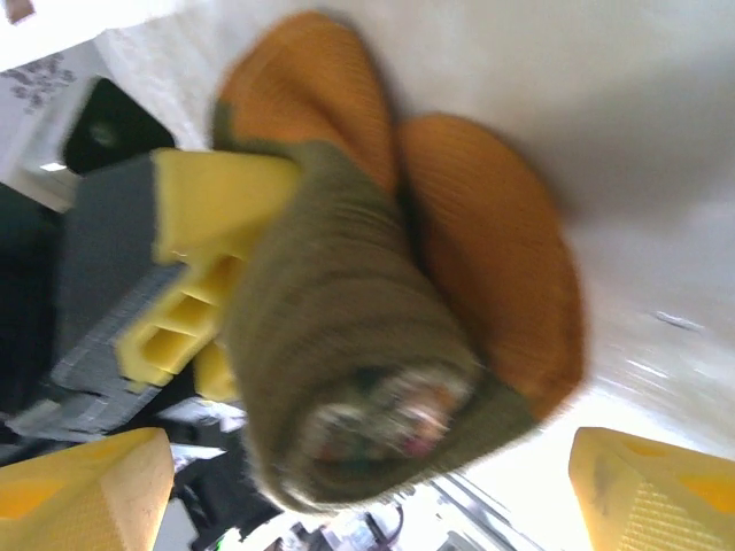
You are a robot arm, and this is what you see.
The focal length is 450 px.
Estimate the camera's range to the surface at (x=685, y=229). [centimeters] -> ~7.1 cm
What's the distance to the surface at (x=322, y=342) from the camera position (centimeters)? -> ~7.6 cm
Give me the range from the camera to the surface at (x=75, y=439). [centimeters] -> ~11.3 cm
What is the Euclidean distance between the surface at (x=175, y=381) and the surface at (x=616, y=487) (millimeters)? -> ~117 mm
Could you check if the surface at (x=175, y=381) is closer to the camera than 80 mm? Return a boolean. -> false
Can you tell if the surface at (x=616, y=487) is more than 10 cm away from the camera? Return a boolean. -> false
